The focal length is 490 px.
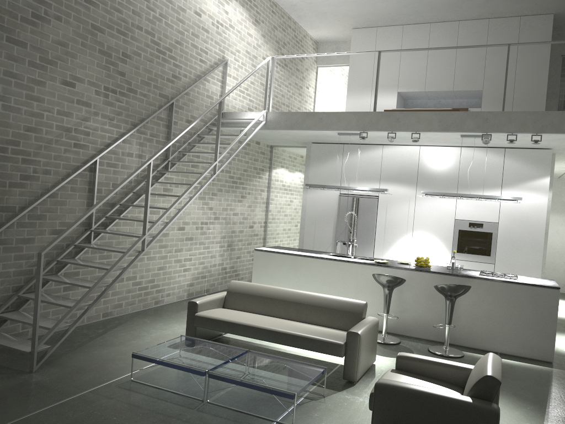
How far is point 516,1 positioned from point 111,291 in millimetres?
9030

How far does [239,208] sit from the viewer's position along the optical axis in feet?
31.8

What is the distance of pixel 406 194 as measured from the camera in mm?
8902

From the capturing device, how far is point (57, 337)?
5.67 metres

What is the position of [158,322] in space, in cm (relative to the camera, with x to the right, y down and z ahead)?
(-170, 151, 670)

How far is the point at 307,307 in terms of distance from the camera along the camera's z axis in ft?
19.0

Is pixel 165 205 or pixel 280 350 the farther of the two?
pixel 165 205

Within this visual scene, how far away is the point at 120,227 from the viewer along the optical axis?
672 centimetres

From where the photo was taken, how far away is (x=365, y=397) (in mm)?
4610

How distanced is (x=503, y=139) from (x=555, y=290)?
2.46 metres

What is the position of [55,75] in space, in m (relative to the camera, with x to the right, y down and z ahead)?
(-2.59, -1.56, 5.58)

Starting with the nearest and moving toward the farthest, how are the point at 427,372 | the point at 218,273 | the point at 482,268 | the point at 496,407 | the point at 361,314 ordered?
the point at 496,407 → the point at 427,372 → the point at 361,314 → the point at 482,268 → the point at 218,273

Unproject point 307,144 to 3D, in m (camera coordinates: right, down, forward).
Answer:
(0.50, -1.33, 9.71)

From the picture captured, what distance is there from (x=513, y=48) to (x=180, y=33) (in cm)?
690

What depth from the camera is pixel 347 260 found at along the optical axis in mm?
7371

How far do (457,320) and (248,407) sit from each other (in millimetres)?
3702

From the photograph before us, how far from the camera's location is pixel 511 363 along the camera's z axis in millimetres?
6102

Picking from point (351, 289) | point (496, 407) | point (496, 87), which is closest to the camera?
point (496, 407)

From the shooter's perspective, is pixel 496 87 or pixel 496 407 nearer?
pixel 496 407

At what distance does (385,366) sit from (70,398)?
3.33 m

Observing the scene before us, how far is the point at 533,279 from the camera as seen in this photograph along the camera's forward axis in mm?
6831

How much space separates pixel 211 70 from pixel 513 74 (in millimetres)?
6273

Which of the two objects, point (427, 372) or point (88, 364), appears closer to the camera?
point (427, 372)
